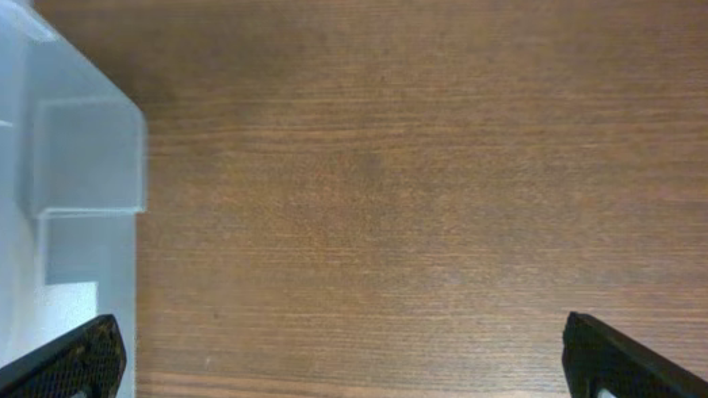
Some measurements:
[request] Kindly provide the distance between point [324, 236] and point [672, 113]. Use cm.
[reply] approximately 23 centimeters
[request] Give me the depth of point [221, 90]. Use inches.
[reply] approximately 11 inches
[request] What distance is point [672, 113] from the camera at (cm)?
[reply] approximately 27 centimeters
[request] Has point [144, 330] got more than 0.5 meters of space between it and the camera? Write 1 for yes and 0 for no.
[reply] 0
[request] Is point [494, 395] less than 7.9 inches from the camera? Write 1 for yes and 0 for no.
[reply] 0
